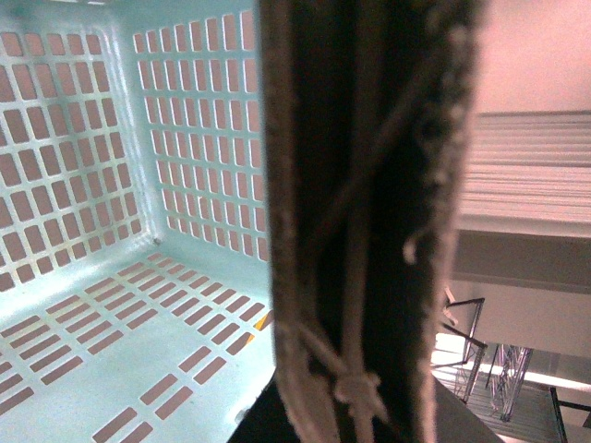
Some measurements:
From this vantage point, how far off is the spot at [172, 122]? Reply in plain English.
Along the camera's viewing axis, the spot at [172, 122] is 0.295 meters out.
From this vantage point, how far off is the spot at [190, 289]? Reply in plain English.
Along the camera's viewing axis, the spot at [190, 289] is 0.313 meters out.
From this vantage point, how far off is the spot at [24, 97]? Reply in plain English.
Along the camera's viewing axis, the spot at [24, 97] is 0.248 meters out.
